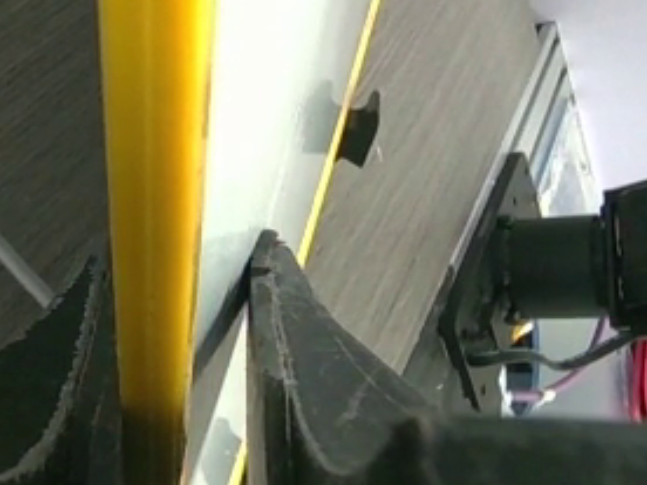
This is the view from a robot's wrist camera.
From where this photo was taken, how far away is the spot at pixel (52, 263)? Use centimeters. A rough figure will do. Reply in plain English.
Looks like 26 centimetres.
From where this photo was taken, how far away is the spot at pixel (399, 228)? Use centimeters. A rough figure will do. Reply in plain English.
Looks like 48 centimetres.
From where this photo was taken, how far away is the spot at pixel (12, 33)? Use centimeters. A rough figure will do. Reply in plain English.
Looks like 25 centimetres.
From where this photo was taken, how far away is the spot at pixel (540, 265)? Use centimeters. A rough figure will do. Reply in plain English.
Looks like 57 centimetres.
